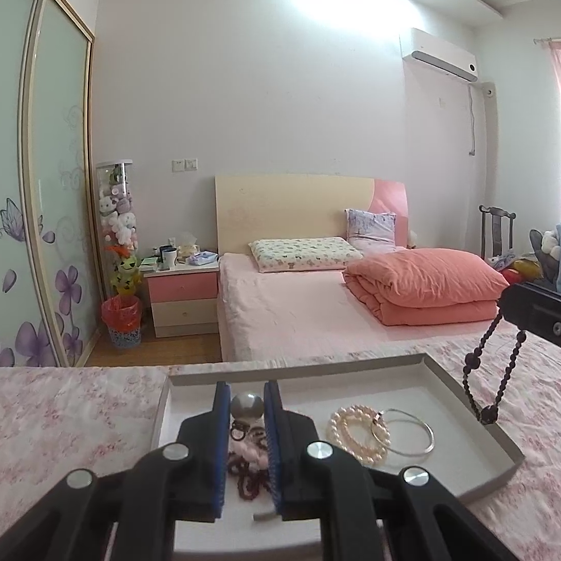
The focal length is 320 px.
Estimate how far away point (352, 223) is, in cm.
211.1
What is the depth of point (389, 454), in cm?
26.1
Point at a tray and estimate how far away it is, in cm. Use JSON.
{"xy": [472, 460], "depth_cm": 23.2}
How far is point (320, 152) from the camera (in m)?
2.063
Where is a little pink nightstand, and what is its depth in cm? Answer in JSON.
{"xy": [184, 295], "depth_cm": 196.7}
